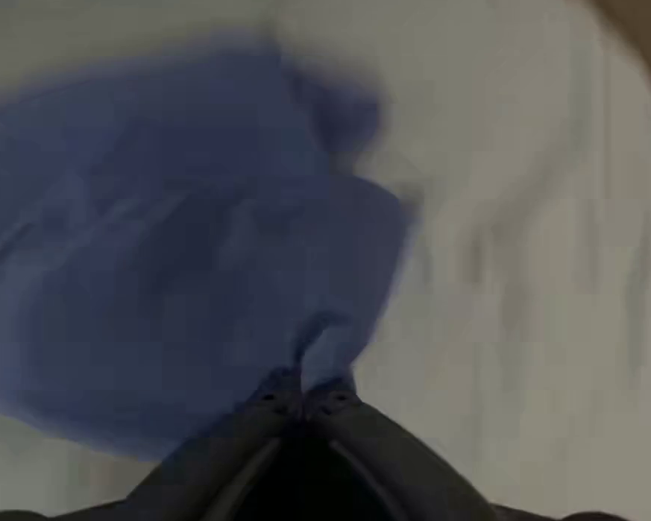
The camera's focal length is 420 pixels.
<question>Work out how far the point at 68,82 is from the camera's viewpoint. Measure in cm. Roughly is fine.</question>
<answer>Approximately 25 centimetres.</answer>
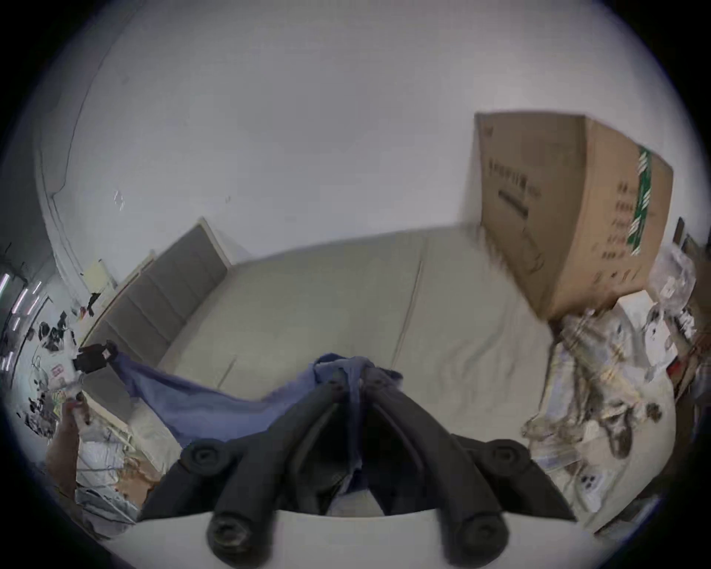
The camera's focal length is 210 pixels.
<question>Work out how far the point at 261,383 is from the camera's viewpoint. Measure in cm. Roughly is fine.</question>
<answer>Approximately 50 centimetres.</answer>
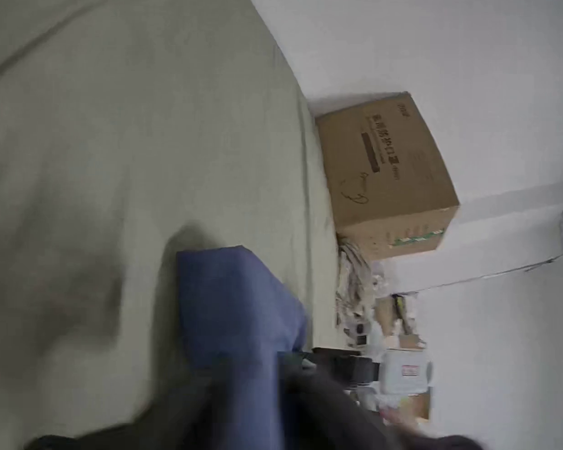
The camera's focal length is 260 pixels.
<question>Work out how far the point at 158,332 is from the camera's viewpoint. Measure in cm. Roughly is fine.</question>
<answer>Approximately 13 centimetres.</answer>
